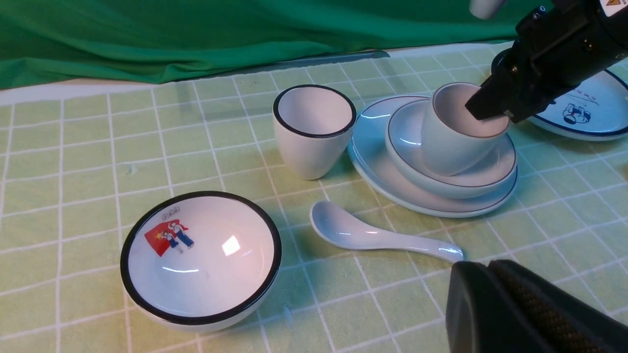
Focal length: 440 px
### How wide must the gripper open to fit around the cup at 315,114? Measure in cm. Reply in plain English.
The width across the cup at 315,114 works out to 7.3 centimetres.

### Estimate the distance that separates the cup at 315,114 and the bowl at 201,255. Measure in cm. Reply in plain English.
distance from the cup at 315,114 to the bowl at 201,255 is roughly 17.4 centimetres

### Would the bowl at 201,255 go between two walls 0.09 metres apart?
no

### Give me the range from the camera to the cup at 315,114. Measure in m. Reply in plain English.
From the viewpoint of this photo, the cup at 315,114 is 0.440 metres away.

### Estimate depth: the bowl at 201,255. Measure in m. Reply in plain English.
The bowl at 201,255 has a depth from the camera of 0.371 metres.

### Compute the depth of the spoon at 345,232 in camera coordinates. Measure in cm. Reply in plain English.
In this image, the depth of the spoon at 345,232 is roughly 41.1 centimetres.

